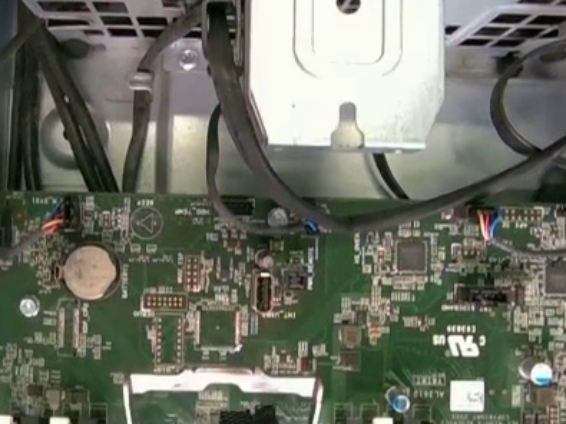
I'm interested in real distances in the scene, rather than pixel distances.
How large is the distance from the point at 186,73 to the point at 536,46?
14.0 cm

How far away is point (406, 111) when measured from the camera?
0.143m

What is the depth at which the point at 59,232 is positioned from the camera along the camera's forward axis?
0.211 m

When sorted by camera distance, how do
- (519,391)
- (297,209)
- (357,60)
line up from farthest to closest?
(519,391), (297,209), (357,60)

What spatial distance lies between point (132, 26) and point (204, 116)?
0.150 feet

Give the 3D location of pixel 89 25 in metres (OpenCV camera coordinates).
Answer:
(-0.073, -0.070, 0.205)

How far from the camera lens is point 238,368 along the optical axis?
218mm

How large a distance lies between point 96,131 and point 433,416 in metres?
0.173

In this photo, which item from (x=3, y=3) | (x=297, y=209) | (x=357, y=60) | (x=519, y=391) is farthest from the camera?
(x=519, y=391)

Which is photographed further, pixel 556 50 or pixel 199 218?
pixel 556 50

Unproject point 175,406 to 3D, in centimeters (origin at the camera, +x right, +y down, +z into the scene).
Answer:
(-4.1, 7.4, 21.4)

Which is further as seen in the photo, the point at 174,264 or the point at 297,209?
the point at 174,264

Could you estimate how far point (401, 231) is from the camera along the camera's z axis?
0.226 m

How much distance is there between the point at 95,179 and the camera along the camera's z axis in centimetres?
22.1

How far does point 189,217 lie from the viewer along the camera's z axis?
0.711 feet

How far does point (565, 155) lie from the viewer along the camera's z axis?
0.236 m

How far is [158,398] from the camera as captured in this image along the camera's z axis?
21.3 centimetres

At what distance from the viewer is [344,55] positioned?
141 mm

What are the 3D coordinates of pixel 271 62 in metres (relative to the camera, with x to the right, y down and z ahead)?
(-0.003, -0.037, 0.139)

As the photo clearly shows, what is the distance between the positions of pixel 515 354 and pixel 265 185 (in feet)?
0.431

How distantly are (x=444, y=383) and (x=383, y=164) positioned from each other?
8.7cm

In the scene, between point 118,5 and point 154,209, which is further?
point 154,209
